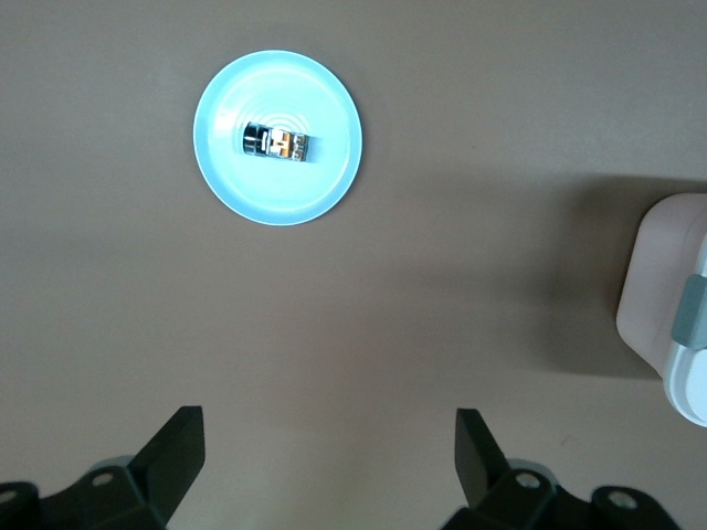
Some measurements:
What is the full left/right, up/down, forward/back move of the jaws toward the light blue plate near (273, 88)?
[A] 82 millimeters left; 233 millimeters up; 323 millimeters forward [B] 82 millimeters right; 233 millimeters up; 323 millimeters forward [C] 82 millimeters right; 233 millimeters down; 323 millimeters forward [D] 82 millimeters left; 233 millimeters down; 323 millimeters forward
[A] 82 millimeters left; 233 millimeters up; 323 millimeters forward

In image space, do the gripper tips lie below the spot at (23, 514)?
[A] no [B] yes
[A] no

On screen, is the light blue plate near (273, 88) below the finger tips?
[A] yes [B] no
[B] no

